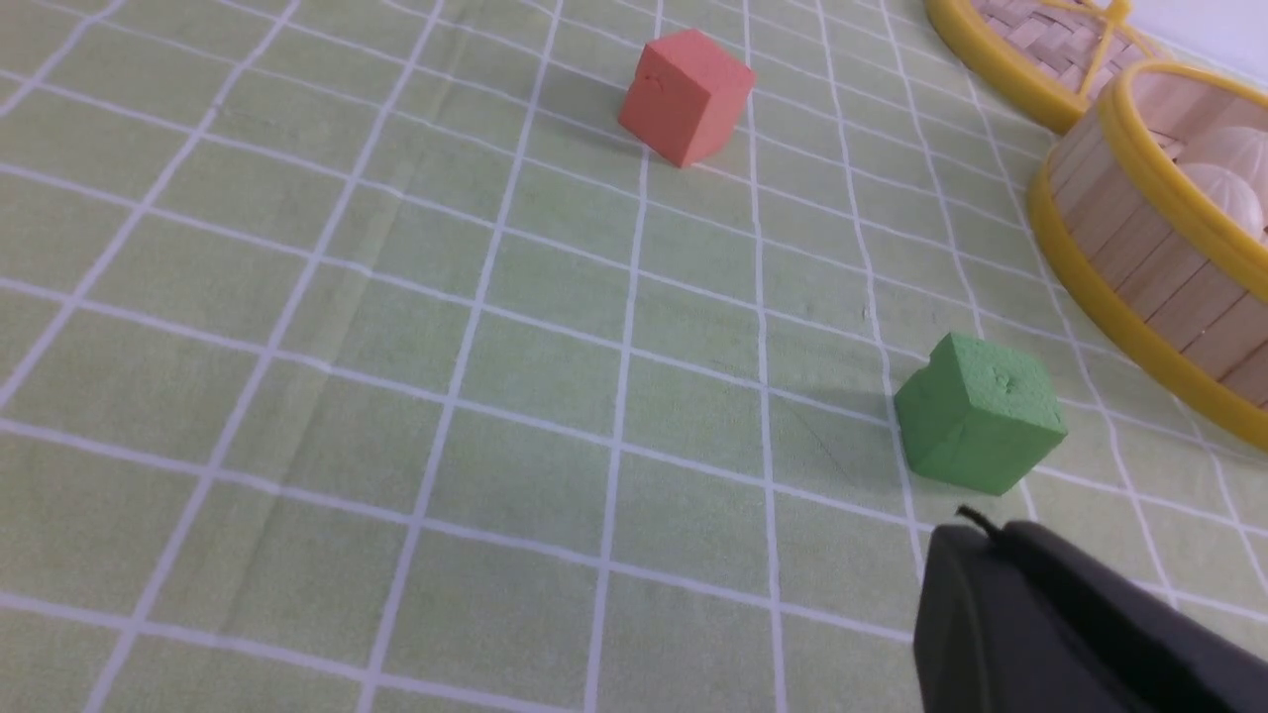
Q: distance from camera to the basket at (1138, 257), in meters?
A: 0.376 meters.
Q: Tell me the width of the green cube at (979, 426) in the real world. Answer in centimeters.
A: About 4.6 centimeters.
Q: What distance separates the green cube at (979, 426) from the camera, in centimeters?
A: Close to 27.3 centimeters.
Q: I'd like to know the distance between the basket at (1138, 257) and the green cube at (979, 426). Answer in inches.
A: approx 6.3 inches
